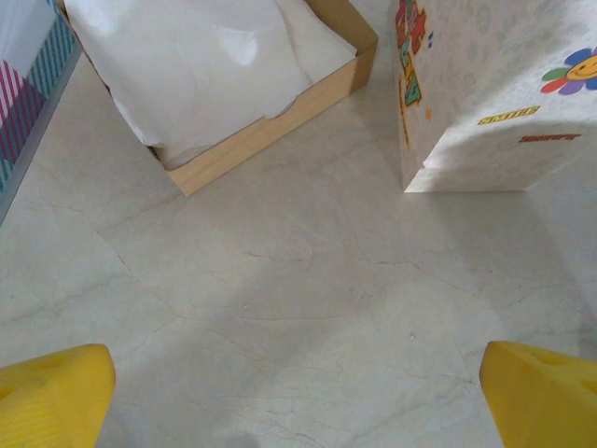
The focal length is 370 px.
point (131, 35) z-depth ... 35 cm
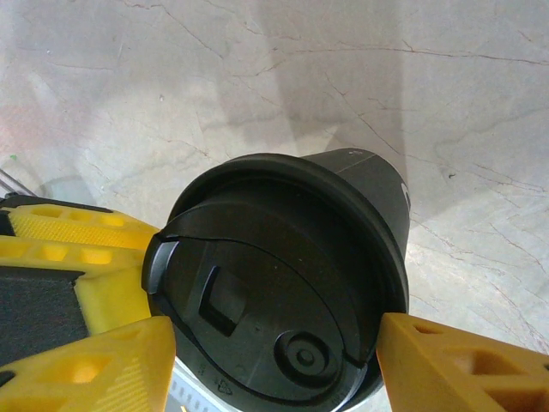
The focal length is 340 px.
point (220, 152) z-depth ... 24 cm
